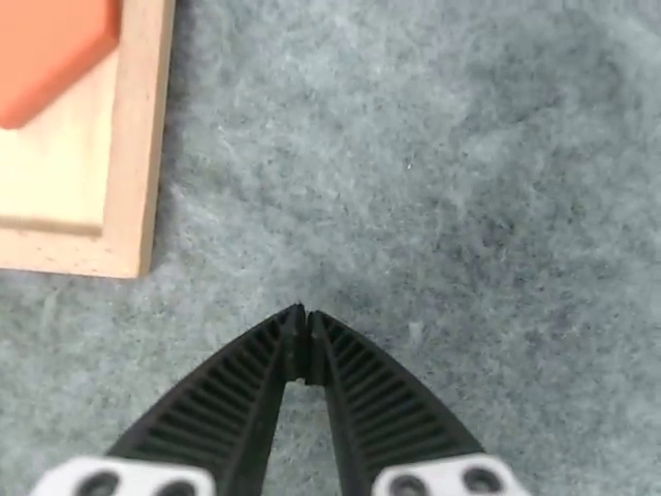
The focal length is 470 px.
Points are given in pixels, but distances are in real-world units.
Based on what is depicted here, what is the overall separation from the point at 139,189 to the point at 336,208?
52mm

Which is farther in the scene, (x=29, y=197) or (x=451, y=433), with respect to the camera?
(x=29, y=197)

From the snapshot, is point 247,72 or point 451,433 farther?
point 247,72

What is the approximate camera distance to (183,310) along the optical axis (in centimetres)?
12.9

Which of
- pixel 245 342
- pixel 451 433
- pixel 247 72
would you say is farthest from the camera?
pixel 247 72

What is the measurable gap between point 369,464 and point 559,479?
0.097 meters

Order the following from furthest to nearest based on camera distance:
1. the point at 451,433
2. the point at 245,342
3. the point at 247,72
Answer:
the point at 247,72 > the point at 245,342 > the point at 451,433

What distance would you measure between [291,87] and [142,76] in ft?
0.128

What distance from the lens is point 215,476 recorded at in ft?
0.250

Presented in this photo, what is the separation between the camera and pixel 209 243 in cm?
12.9

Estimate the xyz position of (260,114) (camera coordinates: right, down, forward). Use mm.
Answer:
(-18, -36, 130)

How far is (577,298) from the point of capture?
0.141 meters

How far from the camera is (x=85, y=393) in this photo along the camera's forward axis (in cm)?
12.7

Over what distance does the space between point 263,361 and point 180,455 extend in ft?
0.102

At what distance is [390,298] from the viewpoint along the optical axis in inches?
5.31

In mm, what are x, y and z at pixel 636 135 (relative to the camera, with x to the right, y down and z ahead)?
(94, -32, 141)

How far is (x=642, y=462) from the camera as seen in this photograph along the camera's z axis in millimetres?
145

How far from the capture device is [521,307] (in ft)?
0.458

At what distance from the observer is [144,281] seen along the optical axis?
12.8 cm

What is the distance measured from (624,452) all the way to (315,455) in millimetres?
96

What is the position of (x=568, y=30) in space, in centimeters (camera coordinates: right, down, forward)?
(7.1, -6.2, 13.8)

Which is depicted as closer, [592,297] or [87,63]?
[87,63]
